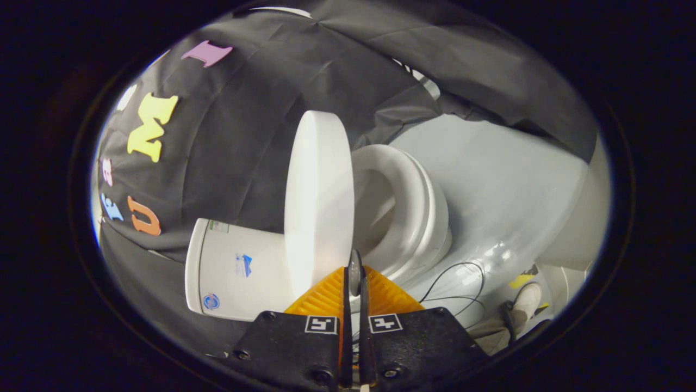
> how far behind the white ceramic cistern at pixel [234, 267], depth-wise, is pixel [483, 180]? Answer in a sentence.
The depth of pixel [483, 180] exceeds that of the white ceramic cistern at pixel [234, 267] by 11.9 cm.
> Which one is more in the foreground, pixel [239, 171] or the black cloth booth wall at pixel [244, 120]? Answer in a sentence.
Between pixel [239, 171] and the black cloth booth wall at pixel [244, 120], the one more in the foreground is the black cloth booth wall at pixel [244, 120].
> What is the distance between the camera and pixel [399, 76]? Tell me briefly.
Pixel [399, 76] has a depth from the camera of 66.7 cm.
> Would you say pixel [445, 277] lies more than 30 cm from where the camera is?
yes
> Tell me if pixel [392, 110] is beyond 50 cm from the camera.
yes
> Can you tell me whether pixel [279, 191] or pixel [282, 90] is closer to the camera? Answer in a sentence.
Comparing pixel [279, 191] and pixel [282, 90], the smaller distance from the camera belongs to pixel [282, 90].
